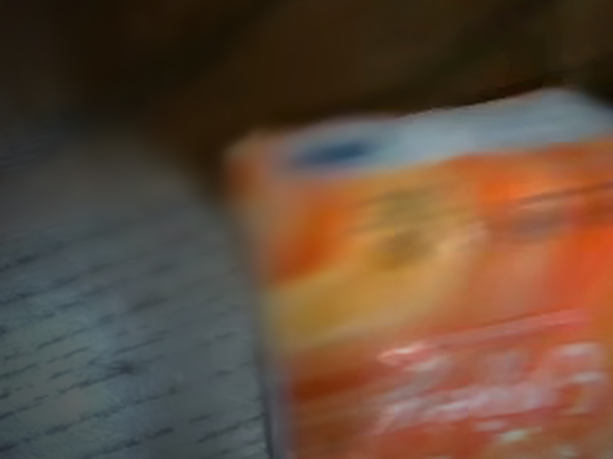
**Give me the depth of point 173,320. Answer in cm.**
12

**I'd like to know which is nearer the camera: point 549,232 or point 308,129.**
point 549,232

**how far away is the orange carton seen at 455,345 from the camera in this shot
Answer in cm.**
9

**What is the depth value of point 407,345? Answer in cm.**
9

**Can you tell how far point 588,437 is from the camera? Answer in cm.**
10

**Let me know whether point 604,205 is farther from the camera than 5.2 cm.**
Yes

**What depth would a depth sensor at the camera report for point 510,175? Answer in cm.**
9

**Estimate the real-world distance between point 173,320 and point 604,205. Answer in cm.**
7

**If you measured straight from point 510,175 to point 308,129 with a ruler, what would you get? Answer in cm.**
3

